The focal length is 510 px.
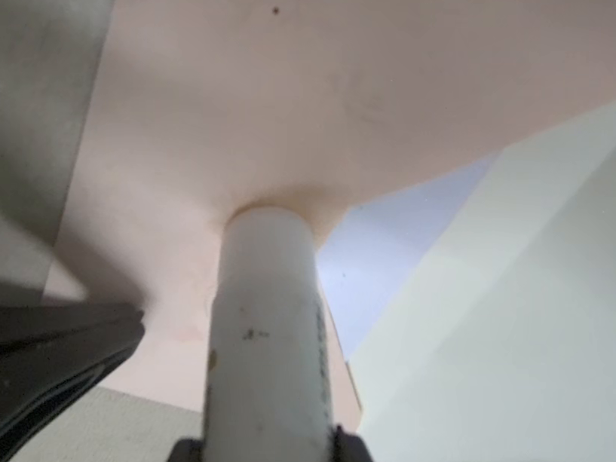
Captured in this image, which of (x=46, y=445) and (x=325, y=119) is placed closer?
(x=325, y=119)

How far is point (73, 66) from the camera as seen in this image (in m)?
0.096

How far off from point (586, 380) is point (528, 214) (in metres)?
0.069

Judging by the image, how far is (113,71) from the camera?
0.317 ft

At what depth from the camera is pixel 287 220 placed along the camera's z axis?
119mm

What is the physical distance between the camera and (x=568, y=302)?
0.486ft

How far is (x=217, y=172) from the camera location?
0.113m

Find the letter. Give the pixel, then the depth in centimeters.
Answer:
(402,232), 12.8 centimeters

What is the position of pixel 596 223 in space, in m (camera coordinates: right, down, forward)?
(0.070, -0.002, 0.132)

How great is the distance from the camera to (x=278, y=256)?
0.110m

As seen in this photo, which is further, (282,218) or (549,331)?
(549,331)

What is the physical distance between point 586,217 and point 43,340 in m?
0.131

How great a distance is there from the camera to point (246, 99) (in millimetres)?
103

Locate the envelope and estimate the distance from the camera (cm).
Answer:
[334, 11], 9.4 cm

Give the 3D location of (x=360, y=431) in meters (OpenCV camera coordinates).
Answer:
(0.016, 0.061, 0.176)

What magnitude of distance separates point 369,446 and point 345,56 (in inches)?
5.09

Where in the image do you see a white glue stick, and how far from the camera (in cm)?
(261,286), 10.4 cm

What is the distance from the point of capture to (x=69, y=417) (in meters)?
0.167

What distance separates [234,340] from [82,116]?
54 millimetres

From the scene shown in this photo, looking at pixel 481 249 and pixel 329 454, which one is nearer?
pixel 329 454
